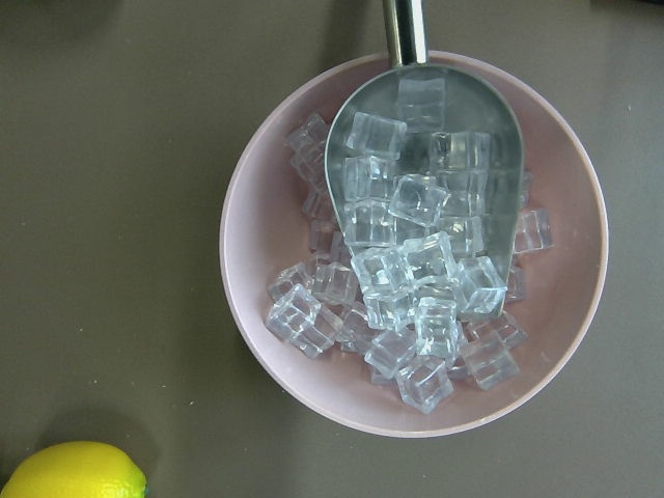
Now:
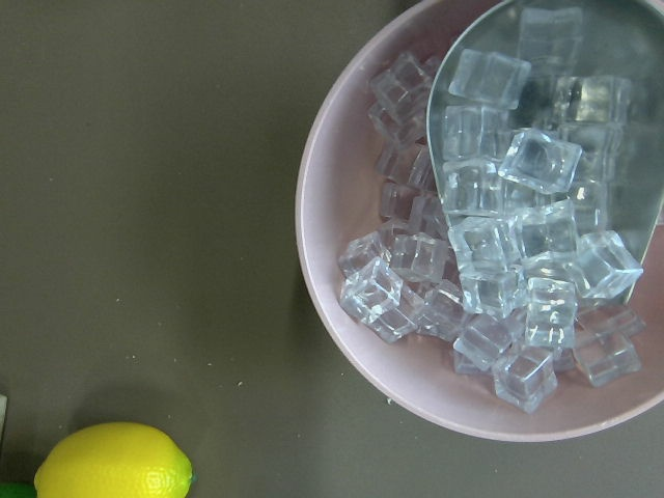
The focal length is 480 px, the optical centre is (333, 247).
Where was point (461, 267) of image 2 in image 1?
[364, 290]
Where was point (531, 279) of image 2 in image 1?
[422, 298]
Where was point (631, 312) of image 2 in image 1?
[512, 325]
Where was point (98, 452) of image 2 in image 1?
[58, 467]
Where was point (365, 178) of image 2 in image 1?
[294, 217]
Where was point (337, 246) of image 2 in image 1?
[267, 276]
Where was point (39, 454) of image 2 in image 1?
[8, 473]
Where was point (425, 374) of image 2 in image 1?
[344, 384]
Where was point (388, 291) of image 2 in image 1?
[308, 312]
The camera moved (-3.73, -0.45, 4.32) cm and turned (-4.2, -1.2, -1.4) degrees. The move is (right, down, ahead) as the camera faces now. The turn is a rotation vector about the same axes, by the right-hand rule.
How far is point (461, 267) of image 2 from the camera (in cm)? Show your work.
In image 1: (364, 290)
Lens distortion: small
With the camera's turn undone = (364, 290) rotated by (4.2, 1.2, 1.4) degrees = (373, 256)
Disparity in x = 373 − 461 = -88 px
Pixels from centre = 373 − 333 = 40 px
Depth = (focal length × move right − pixels from centre × move ahead) / disparity = (480 × (-3.73) − 40 × 4.32) / (-88) = (-1790.4 − 172.8) / (-88) = -1963.2 / (-88) = 22.3 cm
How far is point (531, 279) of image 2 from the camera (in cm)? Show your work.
In image 1: (422, 298)
Lens distortion: small
With the camera's turn undone = (422, 298) rotated by (4.2, 1.2, 1.4) degrees = (431, 265)
Disparity in x = 431 − 531 = -100 px
Pixels from centre = 431 − 333 = 98 px
Depth = (focal length × move right − pixels from centre × move ahead) / disparity = (480 × (-3.73) − 98 × 4.32) / (-100) = (-1790.4 − 423.36) / (-100) = -2213.76 / (-100) = 22.1 cm
